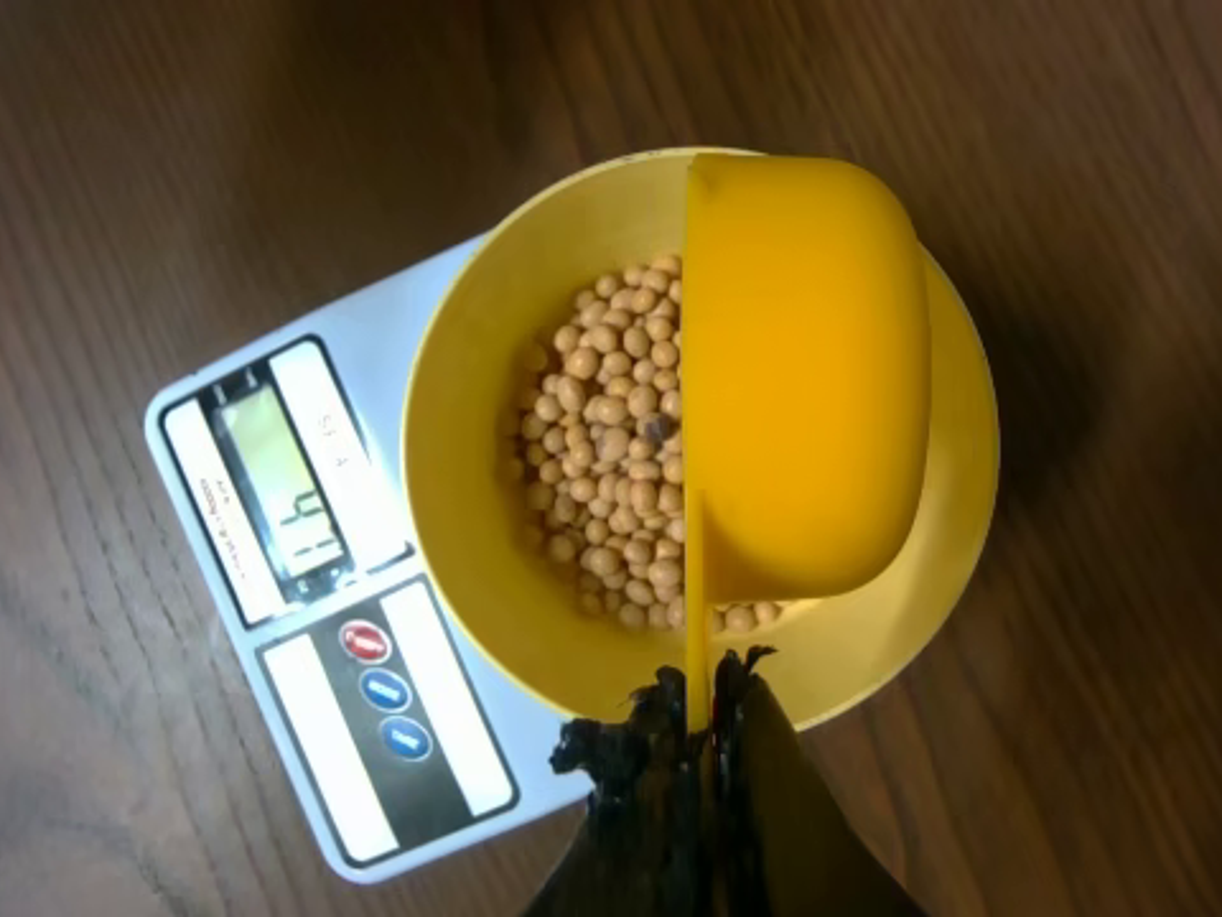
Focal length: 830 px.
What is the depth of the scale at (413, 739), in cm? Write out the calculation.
Physical size ~ 15.1 cm
Opposite edges: (303, 318), (514, 826)
Size in the image = sqrt((514 - 303)**2 + (826 - 318)**2) = 550 px
Distance = focal length * physical size / size in the image = 830 * 15.1 / 550 = 22.8 cm
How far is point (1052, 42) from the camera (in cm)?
25.1
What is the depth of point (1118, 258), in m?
0.248
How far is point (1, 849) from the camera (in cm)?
24.3
